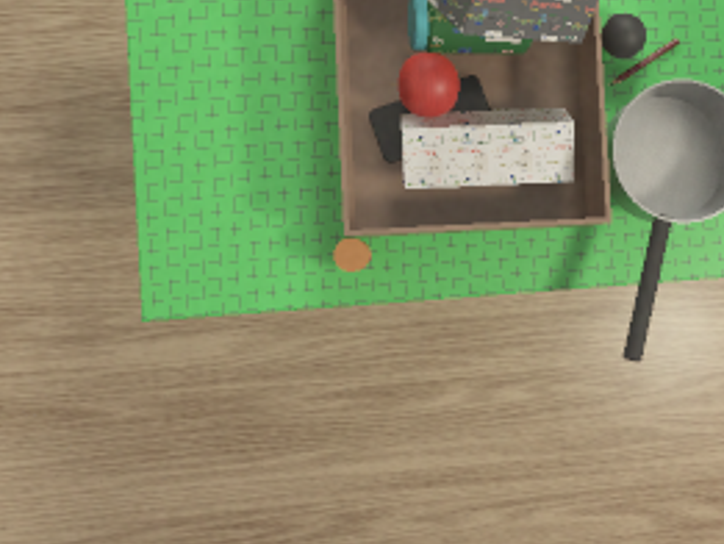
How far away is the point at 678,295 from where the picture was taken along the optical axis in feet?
5.999

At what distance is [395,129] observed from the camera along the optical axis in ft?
3.685

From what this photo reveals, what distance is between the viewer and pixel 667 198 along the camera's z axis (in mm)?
1112

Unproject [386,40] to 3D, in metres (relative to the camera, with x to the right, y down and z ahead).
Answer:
(0.030, -0.289, 1.130)

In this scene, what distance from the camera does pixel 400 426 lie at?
6.126ft

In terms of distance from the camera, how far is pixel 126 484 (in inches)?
74.81

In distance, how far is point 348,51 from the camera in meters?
1.133

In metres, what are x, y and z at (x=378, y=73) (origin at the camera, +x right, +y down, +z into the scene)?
(0.020, -0.247, 1.131)

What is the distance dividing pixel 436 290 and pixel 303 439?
0.830 m

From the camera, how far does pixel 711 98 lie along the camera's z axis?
3.435ft

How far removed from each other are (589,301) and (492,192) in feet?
2.597

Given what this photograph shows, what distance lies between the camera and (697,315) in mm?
1827

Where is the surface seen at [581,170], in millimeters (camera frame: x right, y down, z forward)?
(274, -127, 1119)

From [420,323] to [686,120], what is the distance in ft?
2.817

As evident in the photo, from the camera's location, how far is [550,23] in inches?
37.70
